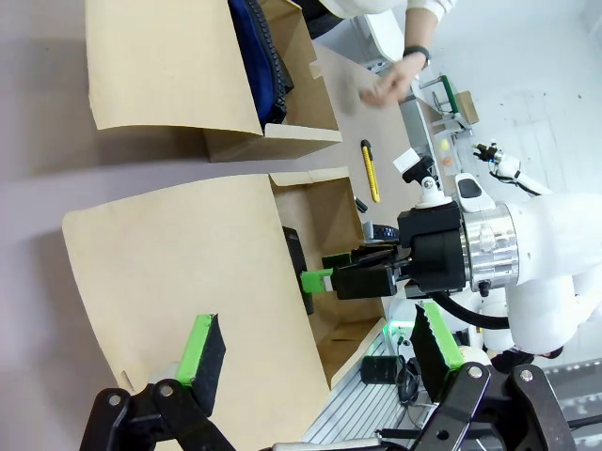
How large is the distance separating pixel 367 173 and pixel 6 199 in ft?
2.165

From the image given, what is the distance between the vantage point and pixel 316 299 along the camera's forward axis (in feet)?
1.646

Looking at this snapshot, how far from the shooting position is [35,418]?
17.8cm

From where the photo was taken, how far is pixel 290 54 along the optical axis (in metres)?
0.486

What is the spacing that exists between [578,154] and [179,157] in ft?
11.296

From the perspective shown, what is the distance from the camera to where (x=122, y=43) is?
0.190 metres

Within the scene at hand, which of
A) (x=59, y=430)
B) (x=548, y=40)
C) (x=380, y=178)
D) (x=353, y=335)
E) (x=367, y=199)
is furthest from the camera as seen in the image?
(x=548, y=40)

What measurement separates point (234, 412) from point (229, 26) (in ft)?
1.206

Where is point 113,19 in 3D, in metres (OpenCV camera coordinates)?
(-0.132, -0.150, 0.181)

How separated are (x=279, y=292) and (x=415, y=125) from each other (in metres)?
2.750

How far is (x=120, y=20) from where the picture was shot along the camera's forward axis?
0.189 metres

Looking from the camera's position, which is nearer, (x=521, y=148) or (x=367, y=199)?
(x=367, y=199)

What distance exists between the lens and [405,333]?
95.7 centimetres

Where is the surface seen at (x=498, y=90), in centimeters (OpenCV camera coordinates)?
(187.8, -133.6, 266.7)

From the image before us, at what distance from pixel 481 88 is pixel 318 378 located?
333.8cm

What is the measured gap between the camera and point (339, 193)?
19.63 inches

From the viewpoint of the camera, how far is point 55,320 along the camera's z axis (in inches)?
8.55

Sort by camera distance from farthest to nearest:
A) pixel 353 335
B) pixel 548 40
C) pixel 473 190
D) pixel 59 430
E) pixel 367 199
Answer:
1. pixel 548 40
2. pixel 367 199
3. pixel 353 335
4. pixel 473 190
5. pixel 59 430

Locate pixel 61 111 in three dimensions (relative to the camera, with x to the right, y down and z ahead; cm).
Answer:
(-21.8, -10.9, 24.3)

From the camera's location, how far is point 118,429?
0.242 feet

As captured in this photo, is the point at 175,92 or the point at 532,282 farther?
the point at 532,282

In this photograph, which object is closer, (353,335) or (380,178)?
(353,335)

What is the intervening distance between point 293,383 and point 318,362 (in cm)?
4.6
